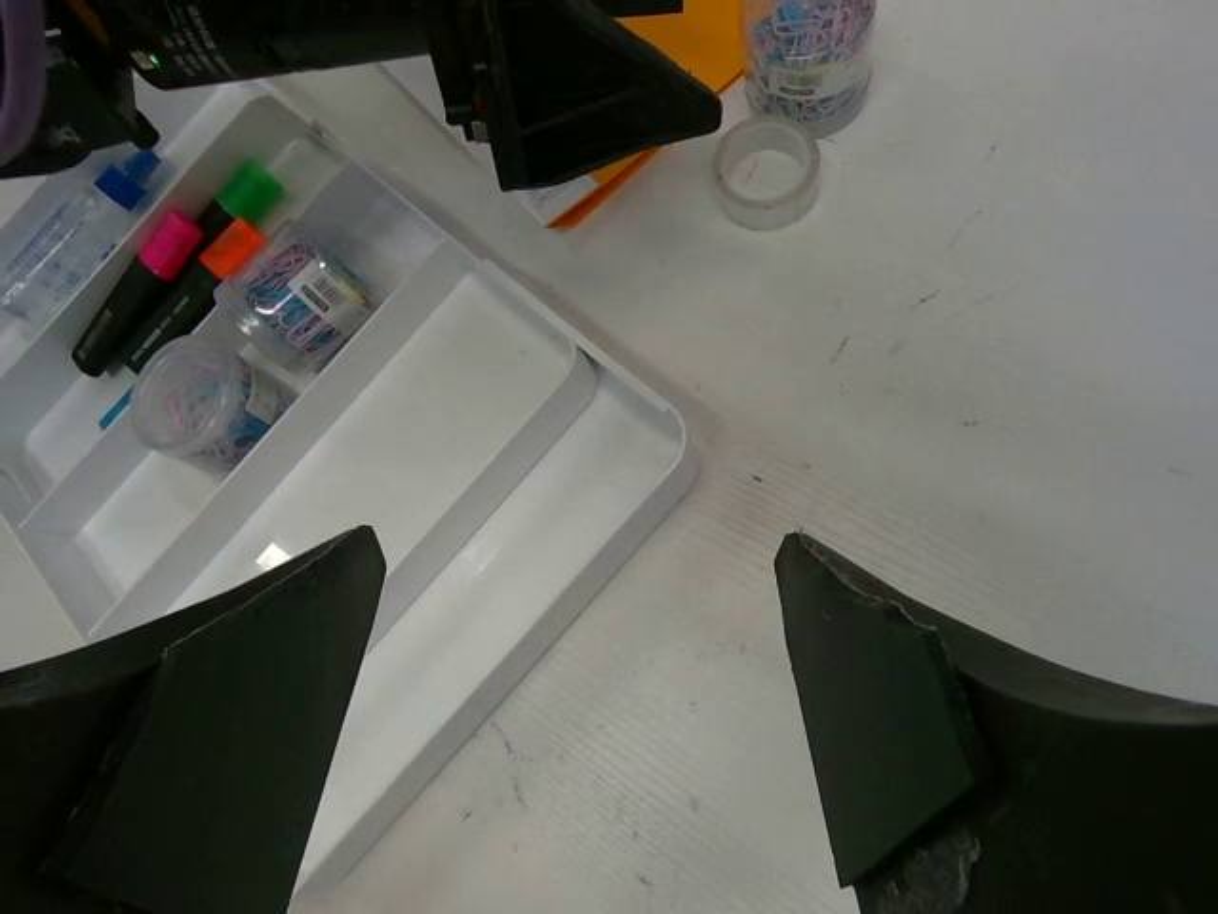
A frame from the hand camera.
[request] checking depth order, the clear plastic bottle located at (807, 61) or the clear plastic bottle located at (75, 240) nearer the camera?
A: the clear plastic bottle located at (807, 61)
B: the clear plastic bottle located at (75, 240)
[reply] A
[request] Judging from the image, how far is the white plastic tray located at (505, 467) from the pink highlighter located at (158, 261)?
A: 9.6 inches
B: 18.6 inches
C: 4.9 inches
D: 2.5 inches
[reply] A
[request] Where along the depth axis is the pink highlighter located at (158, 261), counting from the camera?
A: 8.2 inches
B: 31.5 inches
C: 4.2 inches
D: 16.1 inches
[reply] D
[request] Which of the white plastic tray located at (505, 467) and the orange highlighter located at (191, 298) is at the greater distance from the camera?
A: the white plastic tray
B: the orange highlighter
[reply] B
